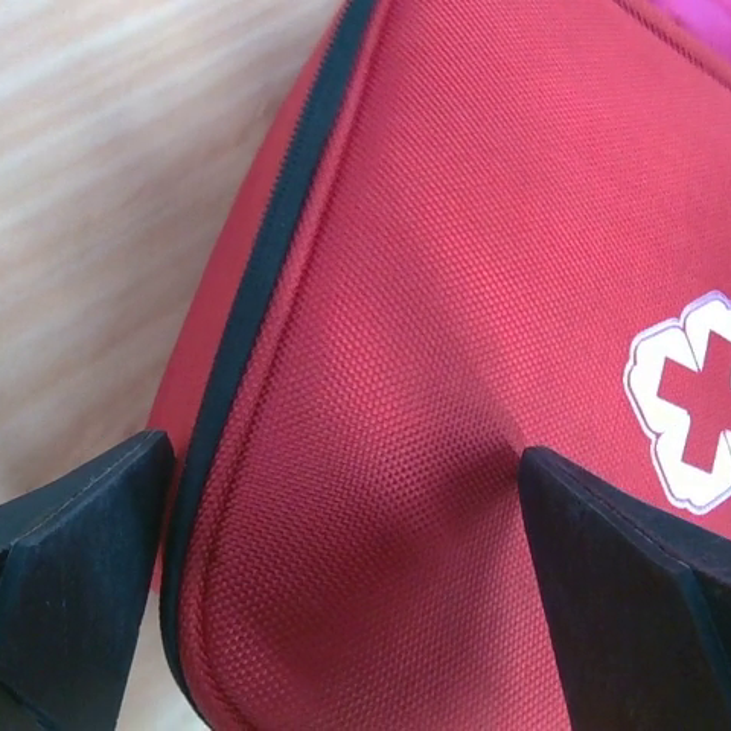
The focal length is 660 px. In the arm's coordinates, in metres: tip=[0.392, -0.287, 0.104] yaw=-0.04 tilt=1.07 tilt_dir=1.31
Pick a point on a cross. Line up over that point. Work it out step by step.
Cross: at (698, 392)
Spot straight below the gripper: (345, 454)
Error right in the image ≈ 0.101 m
Error up in the image ≈ 0.020 m
Image right, in the arm's axes = (cos(yaw), sin(yaw)) = (cos(-0.04), sin(-0.04)) = (0.999, -0.040)
Image up, in the arm's axes = (-sin(yaw), cos(yaw)) = (0.040, 0.999)
Move = error right × image right + error up × image up = 0.101 × (0.999, -0.040) + 0.020 × (0.040, 0.999) = (0.102, 0.016) m
New position = tip + move = (0.392, -0.287) + (0.102, 0.016) = (0.494, -0.271) m
Length of the move = √(0.102² + 0.016²) = 0.103 m
Already lined up (within 0.02 m)? 0.103 ≥ 0.02, so no
